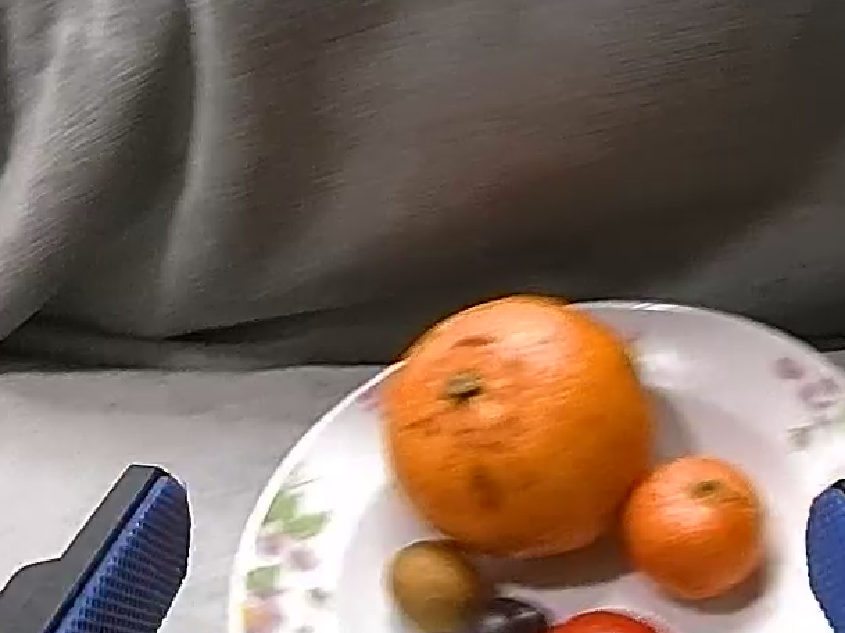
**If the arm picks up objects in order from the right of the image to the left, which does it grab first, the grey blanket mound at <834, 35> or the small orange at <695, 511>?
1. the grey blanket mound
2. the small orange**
1

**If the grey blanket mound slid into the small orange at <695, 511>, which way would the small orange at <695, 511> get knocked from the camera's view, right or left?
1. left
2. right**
1

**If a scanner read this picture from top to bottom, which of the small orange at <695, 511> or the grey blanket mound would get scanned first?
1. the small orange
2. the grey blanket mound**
2

